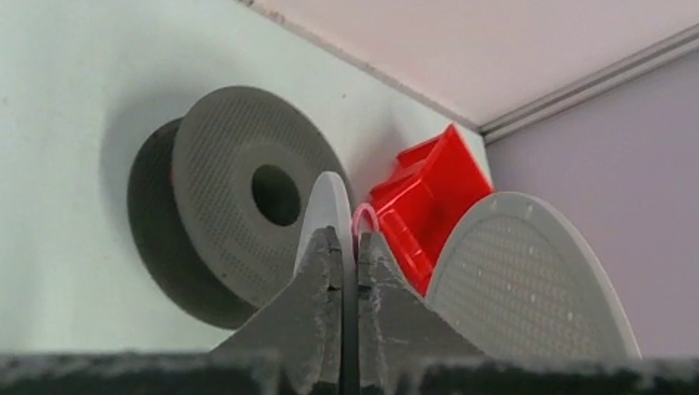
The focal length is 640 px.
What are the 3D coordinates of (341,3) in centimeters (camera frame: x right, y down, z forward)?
(-0.9, -23.1, 74.6)

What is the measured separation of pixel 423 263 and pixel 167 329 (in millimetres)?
315

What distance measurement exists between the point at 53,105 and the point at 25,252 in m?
0.12

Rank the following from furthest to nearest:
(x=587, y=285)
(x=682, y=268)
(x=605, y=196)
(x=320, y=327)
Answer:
(x=605, y=196) → (x=682, y=268) → (x=587, y=285) → (x=320, y=327)

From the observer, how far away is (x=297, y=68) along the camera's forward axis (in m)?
0.73

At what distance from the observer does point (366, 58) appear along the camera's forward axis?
2.820ft

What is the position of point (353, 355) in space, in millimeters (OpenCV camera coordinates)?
(1, 20, 83)

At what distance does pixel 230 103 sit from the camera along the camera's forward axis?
526 mm

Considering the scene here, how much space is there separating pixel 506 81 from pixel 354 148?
326mm

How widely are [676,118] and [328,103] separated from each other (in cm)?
51.3

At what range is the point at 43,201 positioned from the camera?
448 millimetres

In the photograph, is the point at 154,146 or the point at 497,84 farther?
the point at 497,84

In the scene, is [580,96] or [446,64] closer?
[446,64]

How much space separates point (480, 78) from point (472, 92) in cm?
3.7

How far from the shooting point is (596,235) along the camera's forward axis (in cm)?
93.5

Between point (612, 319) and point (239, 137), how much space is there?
1.331 ft

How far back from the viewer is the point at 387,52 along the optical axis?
845 mm

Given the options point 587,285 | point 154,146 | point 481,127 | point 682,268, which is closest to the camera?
point 587,285

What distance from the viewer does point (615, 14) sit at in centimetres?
82.5

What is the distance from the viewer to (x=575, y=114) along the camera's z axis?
999 millimetres

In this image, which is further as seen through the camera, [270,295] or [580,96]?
[580,96]

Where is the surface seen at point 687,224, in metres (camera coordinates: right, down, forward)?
(0.460, 0.037, 0.851)

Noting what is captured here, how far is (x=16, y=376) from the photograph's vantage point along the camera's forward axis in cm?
3.5
